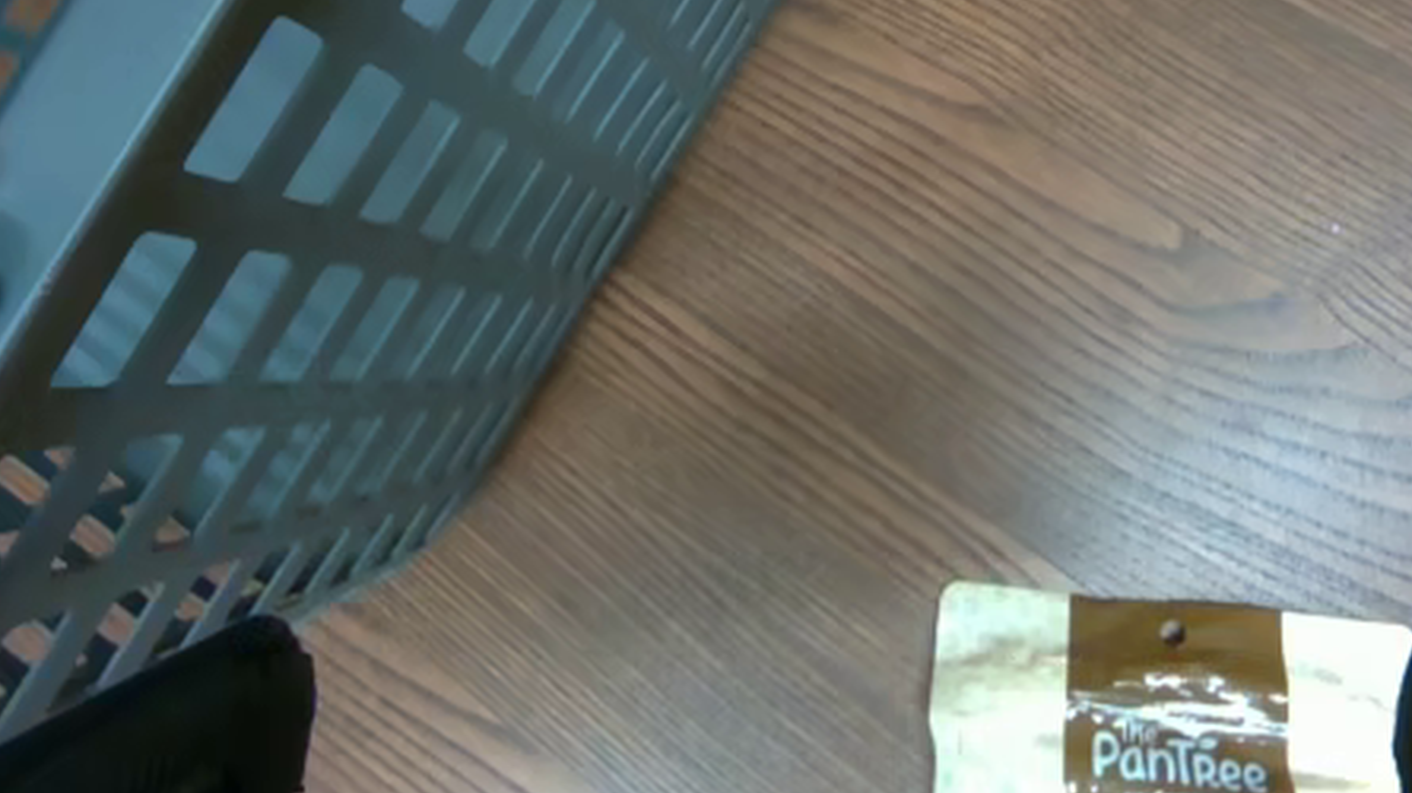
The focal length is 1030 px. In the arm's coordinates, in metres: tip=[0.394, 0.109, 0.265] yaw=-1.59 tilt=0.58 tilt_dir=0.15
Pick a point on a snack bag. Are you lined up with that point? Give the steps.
Snack bag: pixel (1166, 727)
Spot straight below the gripper: (923, 495)
Gap right in the picture ≈ 0.081 m
Gap up in the picture ≈ -0.075 m
Picture right, in the arm's axes = (cos(yaw), sin(yaw)) = (cos(-1.59), sin(-1.59)) = (-0.019, -1.000)
Picture up, in the arm's axes = (-sin(yaw), cos(yaw)) = (1.000, -0.019)
Move = gap right × picture right + gap up × picture up = 0.081 × (-0.019, -1.000) + (-0.075) × (1.000, -0.019) = (-0.077, -0.080) m
Target = tip + move = (0.394, 0.109) + (-0.077, -0.080) = (0.317, 0.029) m
Distance to move = √((-0.077)² + (-0.080)²) = 0.111 m
Lined up (within 0.02 m)? 0.111 ≥ 0.02, so no
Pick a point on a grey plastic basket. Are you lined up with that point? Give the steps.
Grey plastic basket: pixel (299, 7)
Spot straight below the gripper: (923, 495)
Gap right in the picture ≈ -0.080 m
Gap up in the picture ≈ 0.081 m
Picture right, in the arm's axes = (cos(yaw), sin(yaw)) = (cos(-1.59), sin(-1.59)) = (-0.019, -1.000)
Picture up, in the arm's axes = (-sin(yaw), cos(yaw)) = (1.000, -0.019)
Move = gap right × picture right + gap up × picture up = -0.080 × (-0.019, -1.000) + 0.081 × (1.000, -0.019) = (0.083, 0.078) m
Target = tip + move = (0.394, 0.109) + (0.083, 0.078) = (0.477, 0.187) m
Distance to move = √(0.083² + 0.078²) = 0.114 m
Lined up (within 0.02 m)? 0.114 ≥ 0.02, so no
